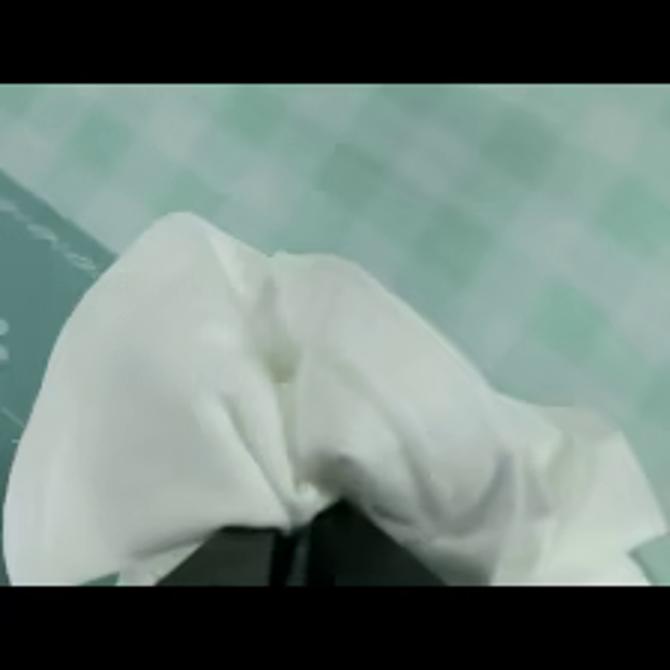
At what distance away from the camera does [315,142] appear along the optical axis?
0.455 m

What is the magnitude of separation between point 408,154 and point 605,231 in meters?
0.133

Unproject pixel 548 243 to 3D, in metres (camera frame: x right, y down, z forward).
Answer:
(0.163, -0.081, 0.433)

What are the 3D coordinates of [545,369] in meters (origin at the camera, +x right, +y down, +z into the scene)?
(0.158, -0.002, 0.425)

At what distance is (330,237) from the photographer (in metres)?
0.449

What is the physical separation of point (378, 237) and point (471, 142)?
0.087 m

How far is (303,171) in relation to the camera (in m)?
0.456

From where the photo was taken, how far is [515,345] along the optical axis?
429mm

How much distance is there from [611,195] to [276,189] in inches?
8.37

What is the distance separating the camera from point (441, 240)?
44.2 centimetres

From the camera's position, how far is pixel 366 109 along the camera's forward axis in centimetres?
45.2

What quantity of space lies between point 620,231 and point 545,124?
0.084 meters

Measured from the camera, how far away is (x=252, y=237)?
1.494 feet

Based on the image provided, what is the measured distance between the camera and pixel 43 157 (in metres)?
0.478

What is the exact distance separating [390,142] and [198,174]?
131mm

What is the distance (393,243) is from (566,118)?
0.446 feet

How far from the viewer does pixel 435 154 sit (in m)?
0.448

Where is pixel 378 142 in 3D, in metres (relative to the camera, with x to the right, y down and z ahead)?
(0.057, -0.151, 0.449)
